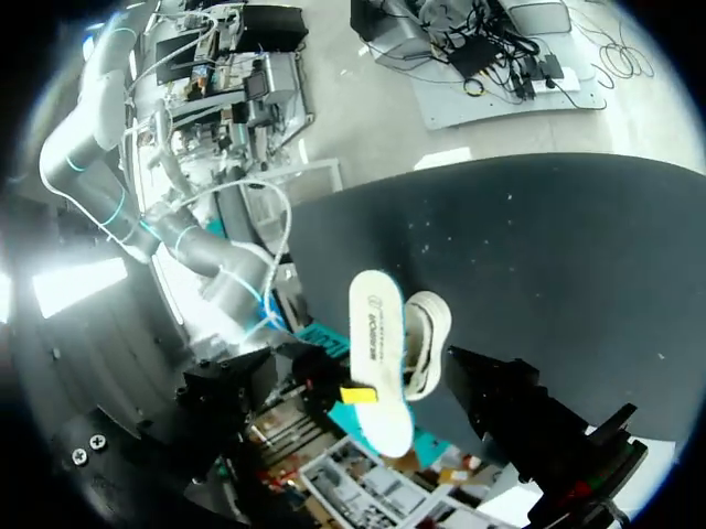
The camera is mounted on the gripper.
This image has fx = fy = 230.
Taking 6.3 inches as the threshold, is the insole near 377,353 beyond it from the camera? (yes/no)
Yes.
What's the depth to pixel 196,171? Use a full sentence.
Pixel 196,171 is at a depth of 352 centimetres.
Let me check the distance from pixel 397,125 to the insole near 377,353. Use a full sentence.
The insole near 377,353 lies at a distance from pixel 397,125 of about 119 centimetres.
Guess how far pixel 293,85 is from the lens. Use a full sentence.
Pixel 293,85 appears at a camera distance of 134 centimetres.
